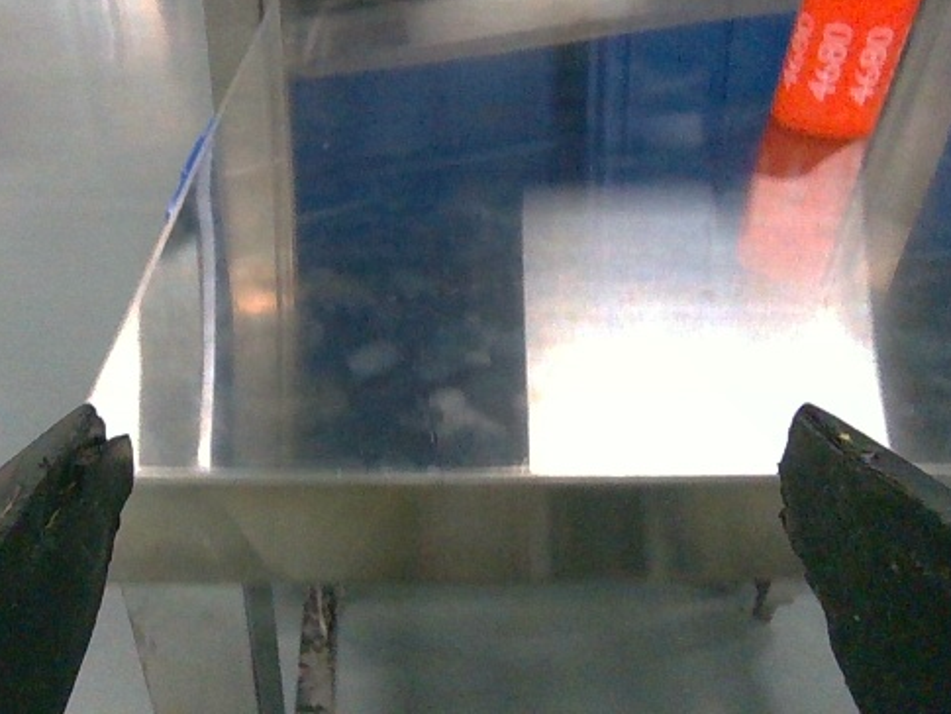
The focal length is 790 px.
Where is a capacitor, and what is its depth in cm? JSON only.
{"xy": [848, 40], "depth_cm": 35.4}
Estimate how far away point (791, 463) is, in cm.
9.8
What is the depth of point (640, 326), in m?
0.243
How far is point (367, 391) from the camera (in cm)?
21.7
